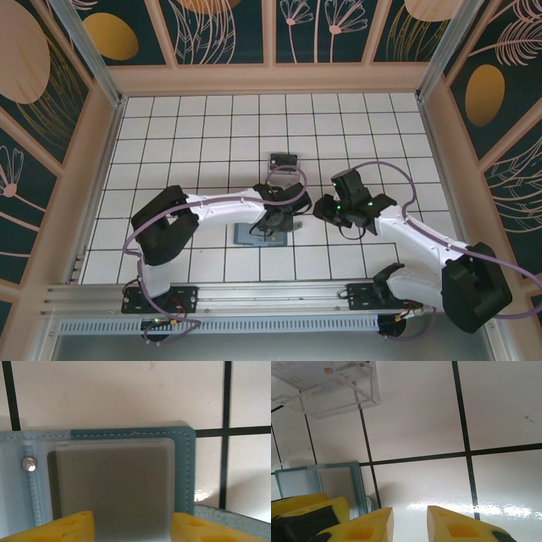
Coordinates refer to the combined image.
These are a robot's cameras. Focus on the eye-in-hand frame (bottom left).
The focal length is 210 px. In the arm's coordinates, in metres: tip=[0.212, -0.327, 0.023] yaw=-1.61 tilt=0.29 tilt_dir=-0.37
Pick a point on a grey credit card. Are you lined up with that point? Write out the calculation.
Grey credit card: at (114, 481)
Going straight down, the gripper lands at: (130, 509)
Gap right in the picture ≈ -0.008 m
Gap up in the picture ≈ 0.015 m
Picture right, in the arm's axes = (cos(yaw), sin(yaw)) = (cos(-1.61), sin(-1.61)) = (-0.039, -0.999)
Picture up, in the arm's axes = (-sin(yaw), cos(yaw)) = (0.999, -0.039)
Move = gap right * picture right + gap up * picture up = -0.008 * (-0.039, -0.999) + 0.015 * (0.999, -0.039) = (0.015, 0.007) m
New position = tip + move = (0.212, -0.327) + (0.015, 0.007) = (0.227, -0.320) m
Length of the move = sqrt(0.015^2 + 0.007^2) = 0.017 m
Lined up (within 0.02 m)? 0.017 < 0.02, so yes
